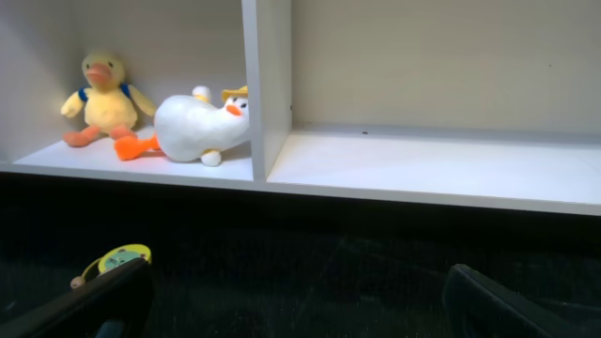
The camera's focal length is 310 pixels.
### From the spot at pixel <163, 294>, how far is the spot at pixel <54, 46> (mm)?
367 mm.

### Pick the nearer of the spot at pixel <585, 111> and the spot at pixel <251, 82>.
The spot at pixel <251, 82>.

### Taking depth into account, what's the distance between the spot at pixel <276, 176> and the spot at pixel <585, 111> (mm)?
454 mm.

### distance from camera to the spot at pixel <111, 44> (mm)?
452 mm.

